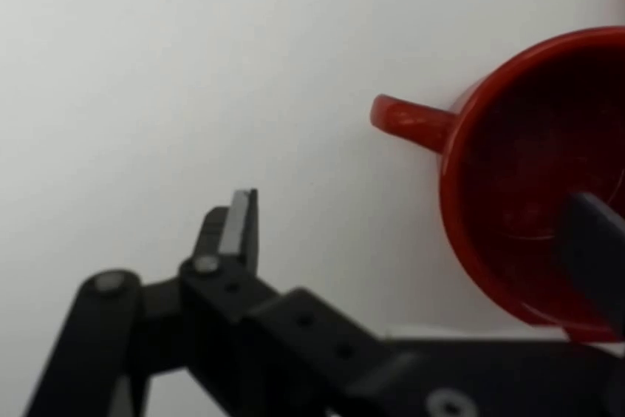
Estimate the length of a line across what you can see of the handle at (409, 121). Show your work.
Physical size ≈ 1.3 cm
Edge pixels: (403, 139), (417, 104)
Apparent size = √((417 − 403)² + (139 − 104)²) = 38 px
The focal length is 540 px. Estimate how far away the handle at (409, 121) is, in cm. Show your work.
Depth = focal length × physical size ÷ apparent size = 540 × 1.3 ÷ 38 = 18.5 cm
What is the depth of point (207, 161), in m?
0.260
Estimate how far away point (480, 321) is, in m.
0.246
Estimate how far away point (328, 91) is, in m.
0.246
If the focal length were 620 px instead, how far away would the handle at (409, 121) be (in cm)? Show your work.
Depth = focal length × physical size ÷ apparent size = 620 × 1.3 ÷ 38 = 21.2 cm
